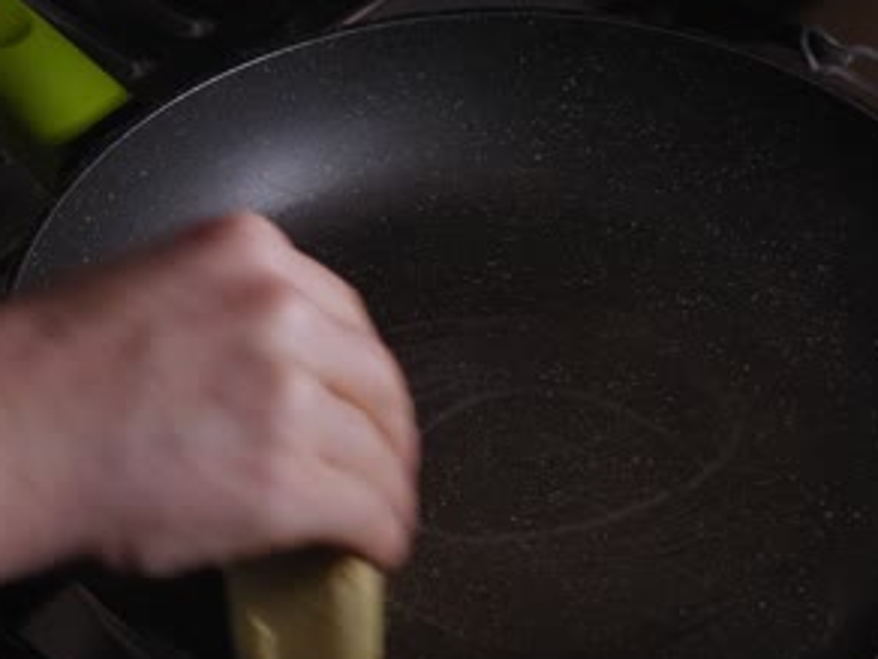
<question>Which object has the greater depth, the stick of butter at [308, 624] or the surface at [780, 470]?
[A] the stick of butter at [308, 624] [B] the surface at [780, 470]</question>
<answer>[B] the surface at [780, 470]</answer>
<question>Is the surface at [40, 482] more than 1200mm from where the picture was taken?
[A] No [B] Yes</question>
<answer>[A] No</answer>
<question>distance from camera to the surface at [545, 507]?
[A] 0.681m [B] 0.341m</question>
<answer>[A] 0.681m</answer>
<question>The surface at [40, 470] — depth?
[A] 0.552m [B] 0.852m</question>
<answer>[A] 0.552m</answer>
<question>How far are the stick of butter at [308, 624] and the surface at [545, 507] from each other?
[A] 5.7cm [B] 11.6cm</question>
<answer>[B] 11.6cm</answer>
